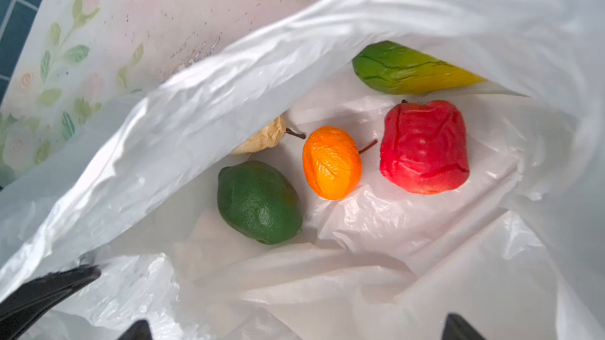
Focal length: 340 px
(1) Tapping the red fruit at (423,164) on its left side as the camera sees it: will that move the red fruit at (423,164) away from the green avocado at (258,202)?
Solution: yes
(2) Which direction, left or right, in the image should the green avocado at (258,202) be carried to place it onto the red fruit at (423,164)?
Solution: right
